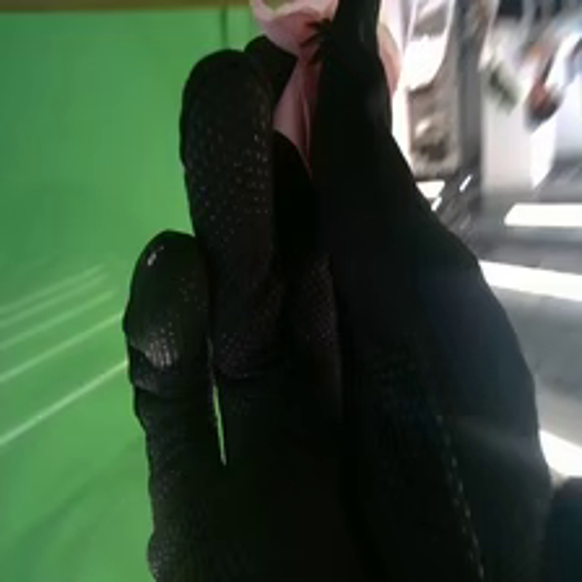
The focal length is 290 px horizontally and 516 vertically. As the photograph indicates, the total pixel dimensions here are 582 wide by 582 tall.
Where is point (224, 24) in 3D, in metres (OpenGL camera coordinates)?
(-0.111, 0.239, -0.468)

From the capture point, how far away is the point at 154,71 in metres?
0.403

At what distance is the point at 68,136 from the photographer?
35.6cm

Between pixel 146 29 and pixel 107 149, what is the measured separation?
10.4 centimetres

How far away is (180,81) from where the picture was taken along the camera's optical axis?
0.426 m

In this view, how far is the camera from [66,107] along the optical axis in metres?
0.351

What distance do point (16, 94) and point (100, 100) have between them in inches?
3.06

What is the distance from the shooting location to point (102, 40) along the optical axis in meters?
0.363

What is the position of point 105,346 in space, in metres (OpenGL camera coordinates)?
(-0.263, -0.045, -0.406)

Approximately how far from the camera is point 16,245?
0.337 m

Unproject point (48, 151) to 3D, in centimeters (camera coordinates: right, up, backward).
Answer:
(-29.2, 9.2, -34.6)

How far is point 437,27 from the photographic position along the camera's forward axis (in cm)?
209.6

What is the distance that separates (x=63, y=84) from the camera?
34.7 centimetres

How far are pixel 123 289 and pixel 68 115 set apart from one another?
0.450ft

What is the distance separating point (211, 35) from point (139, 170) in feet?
0.526

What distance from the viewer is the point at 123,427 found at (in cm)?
43.2

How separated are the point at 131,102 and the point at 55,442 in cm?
27.1
